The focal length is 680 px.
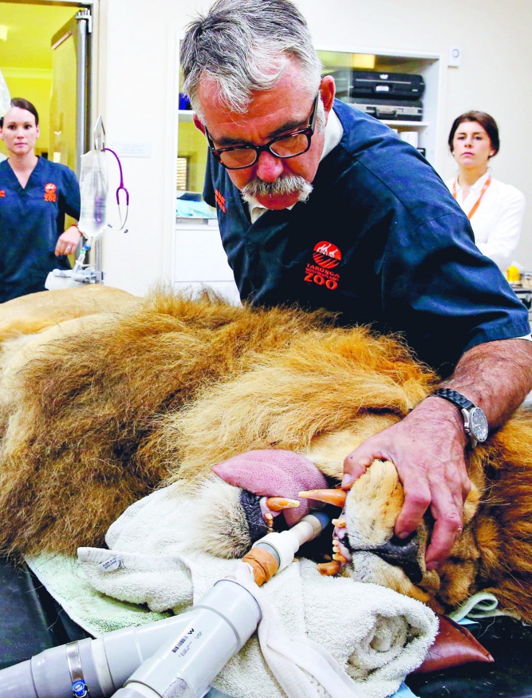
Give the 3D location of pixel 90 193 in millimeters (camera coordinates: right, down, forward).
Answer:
(-614, -541, 2385)

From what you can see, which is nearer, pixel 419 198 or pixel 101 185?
pixel 419 198

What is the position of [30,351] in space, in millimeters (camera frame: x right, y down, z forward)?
(-521, 7, 1511)

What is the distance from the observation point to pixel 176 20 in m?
5.15

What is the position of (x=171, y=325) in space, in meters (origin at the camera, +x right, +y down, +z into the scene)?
(-0.19, -0.05, 1.38)

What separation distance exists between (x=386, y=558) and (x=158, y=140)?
4.83 m

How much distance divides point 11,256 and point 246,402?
9.11 feet

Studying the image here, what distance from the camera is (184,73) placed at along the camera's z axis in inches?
55.7

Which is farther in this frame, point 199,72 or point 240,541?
point 199,72

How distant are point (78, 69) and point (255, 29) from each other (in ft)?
14.1

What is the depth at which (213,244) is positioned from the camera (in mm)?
5379

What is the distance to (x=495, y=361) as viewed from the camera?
1.14 m

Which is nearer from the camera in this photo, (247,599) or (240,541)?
(247,599)

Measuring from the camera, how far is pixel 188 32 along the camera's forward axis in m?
1.43

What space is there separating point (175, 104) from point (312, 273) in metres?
4.04

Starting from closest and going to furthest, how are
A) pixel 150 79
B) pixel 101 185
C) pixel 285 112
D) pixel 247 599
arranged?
1. pixel 247 599
2. pixel 285 112
3. pixel 101 185
4. pixel 150 79

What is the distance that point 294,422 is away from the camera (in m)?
1.07

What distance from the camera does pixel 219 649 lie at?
69 centimetres

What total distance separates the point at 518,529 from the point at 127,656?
22.5 inches

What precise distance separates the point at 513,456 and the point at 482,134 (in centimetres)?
375

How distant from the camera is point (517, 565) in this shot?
973 mm

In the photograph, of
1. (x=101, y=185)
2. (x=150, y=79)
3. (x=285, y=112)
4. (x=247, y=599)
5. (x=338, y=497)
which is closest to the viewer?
(x=247, y=599)

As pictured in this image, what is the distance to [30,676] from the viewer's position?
71 cm
